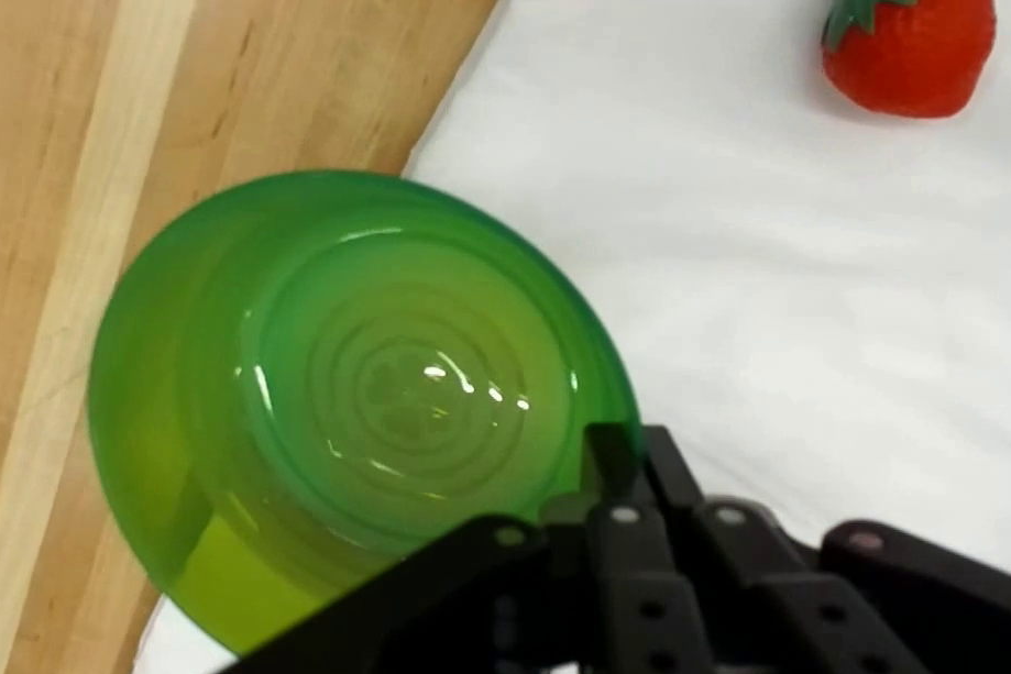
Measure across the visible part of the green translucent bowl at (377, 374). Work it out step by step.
Actual size: about 12.1 cm
Opposite edges: (102, 481), (561, 274)
Size in pixels = sqrt((561 - 102)^2 + (481 - 274)^2) = 504 px
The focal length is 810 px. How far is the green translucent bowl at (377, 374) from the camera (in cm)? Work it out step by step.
Depth = focal length * actual size / size in pixels = 810 * 12.1 / 504 = 19.4 cm
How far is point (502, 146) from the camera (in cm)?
29.0
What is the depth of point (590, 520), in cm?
12.6
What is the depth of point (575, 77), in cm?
27.9
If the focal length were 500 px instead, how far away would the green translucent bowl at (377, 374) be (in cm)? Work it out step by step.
Depth = focal length * actual size / size in pixels = 500 * 12.1 / 504 = 12.0 cm
